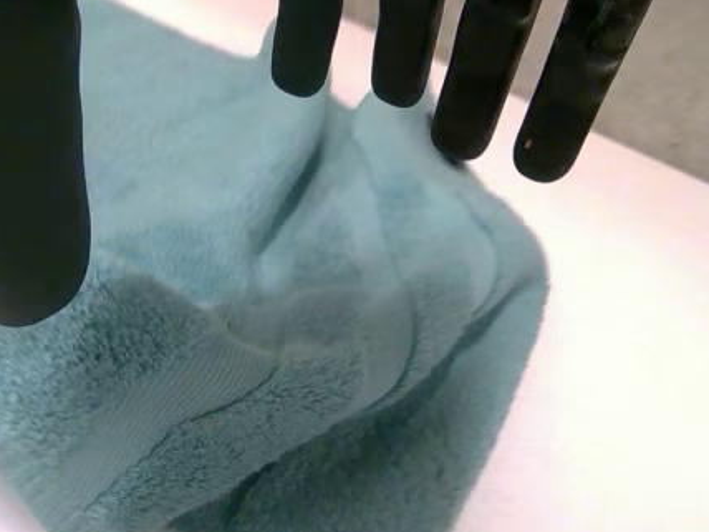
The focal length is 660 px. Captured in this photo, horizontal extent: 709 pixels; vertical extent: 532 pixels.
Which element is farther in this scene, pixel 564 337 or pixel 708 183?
pixel 708 183

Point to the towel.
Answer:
(280, 353)

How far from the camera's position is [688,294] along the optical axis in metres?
0.508

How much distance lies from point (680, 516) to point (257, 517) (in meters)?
0.252

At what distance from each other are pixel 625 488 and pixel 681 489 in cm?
3.7

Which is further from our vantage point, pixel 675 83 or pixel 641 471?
pixel 675 83

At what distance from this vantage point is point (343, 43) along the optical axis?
649 mm

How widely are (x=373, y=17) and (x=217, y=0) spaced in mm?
164

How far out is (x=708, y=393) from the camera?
441 mm

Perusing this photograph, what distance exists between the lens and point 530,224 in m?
0.515

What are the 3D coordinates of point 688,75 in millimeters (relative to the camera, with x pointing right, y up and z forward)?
(304, 174, 611)

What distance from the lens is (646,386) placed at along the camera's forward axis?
42.9 centimetres

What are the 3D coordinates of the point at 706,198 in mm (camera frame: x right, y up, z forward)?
(323, 63, 621)

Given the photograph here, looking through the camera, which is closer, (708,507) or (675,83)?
(708,507)

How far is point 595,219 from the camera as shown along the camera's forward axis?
1.783 ft

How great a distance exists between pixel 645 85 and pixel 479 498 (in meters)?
0.455

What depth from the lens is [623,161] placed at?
0.629 meters

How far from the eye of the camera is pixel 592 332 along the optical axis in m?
0.450
